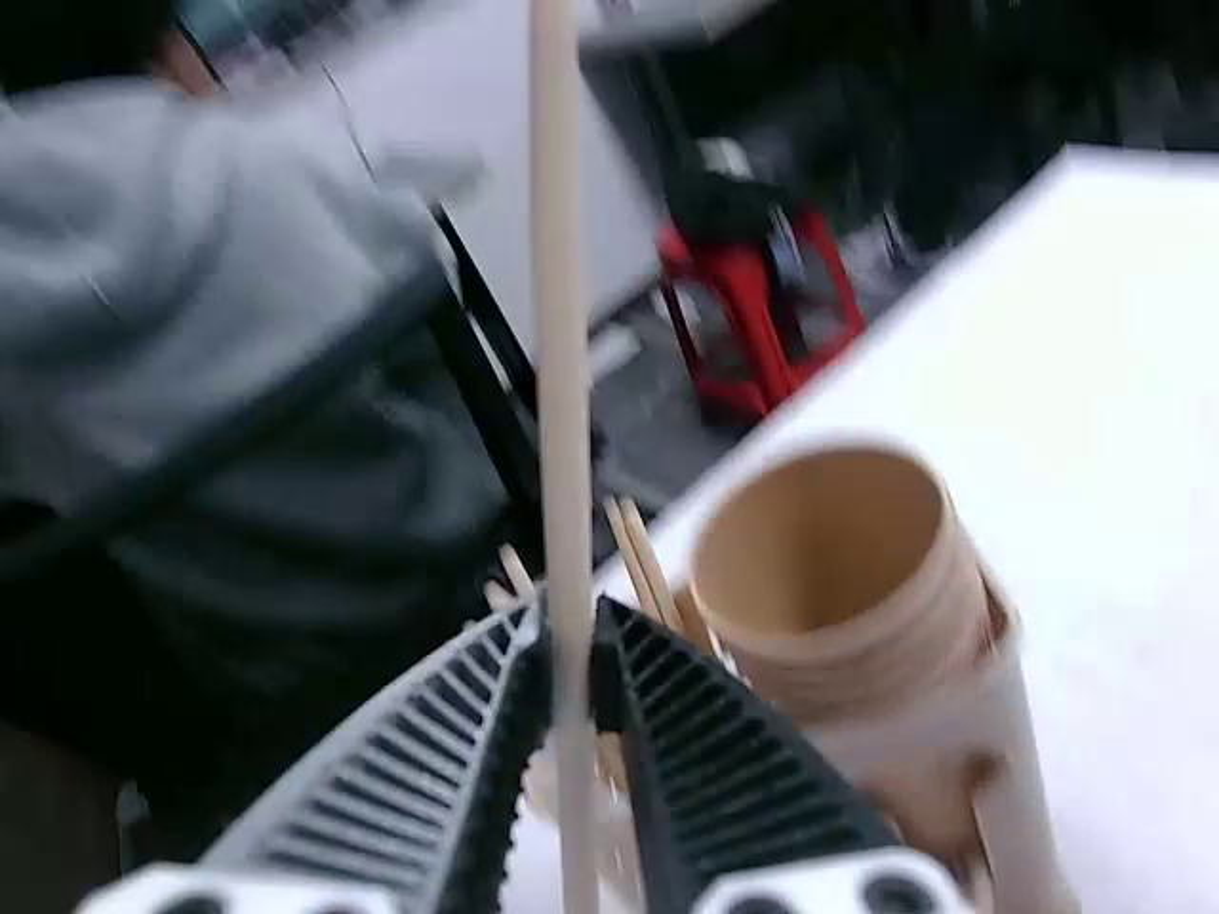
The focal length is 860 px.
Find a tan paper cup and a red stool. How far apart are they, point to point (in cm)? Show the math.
Tan paper cup: at (835, 579), depth ≈ 26.9 cm
Red stool: at (730, 271), depth ≈ 136.5 cm
Difference in the image plane ≈ 34.9 cm
Depth difference = 136.5 − 26.9 = 109.6 cm
Distance = √(difference in the image plane² + depth difference²) = √(34.9² + 109.6²) = 115.0 cm
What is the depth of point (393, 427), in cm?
70.3
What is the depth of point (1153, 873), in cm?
29.2
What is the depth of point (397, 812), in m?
0.086
